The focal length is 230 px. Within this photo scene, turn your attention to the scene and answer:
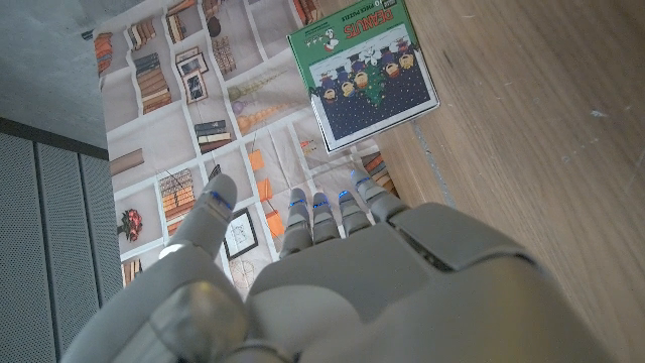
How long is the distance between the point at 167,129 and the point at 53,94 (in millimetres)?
855

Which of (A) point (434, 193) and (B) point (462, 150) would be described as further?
(A) point (434, 193)

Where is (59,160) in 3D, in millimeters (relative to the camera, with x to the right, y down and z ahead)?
(-1393, -129, 1222)

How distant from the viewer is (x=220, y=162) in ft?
2.253

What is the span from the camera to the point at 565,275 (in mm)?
198

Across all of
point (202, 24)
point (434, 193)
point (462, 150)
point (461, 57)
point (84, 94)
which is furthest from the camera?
point (84, 94)

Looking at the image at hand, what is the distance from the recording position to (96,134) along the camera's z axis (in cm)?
135.4

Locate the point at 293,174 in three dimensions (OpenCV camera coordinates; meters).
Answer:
(-0.068, -0.031, 0.646)

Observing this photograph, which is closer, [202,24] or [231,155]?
[231,155]

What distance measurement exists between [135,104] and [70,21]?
446mm

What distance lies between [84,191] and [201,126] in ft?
3.668

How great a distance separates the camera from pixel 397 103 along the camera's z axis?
0.289 m

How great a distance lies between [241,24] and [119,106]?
0.492 m

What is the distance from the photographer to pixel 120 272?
1.296 m

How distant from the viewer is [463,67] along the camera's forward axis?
0.230m

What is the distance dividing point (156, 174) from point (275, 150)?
0.384 m

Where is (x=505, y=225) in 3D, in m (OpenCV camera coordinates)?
(0.208, 0.039, 0.250)

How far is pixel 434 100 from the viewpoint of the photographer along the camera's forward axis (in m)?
0.286

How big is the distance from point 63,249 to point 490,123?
171.5 centimetres

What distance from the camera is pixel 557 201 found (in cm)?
18.2

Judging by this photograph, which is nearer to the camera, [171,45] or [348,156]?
[348,156]

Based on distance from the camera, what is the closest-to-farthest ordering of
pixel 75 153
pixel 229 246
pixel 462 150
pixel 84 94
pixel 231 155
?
1. pixel 462 150
2. pixel 229 246
3. pixel 231 155
4. pixel 84 94
5. pixel 75 153

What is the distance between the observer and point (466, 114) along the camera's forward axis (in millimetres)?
249
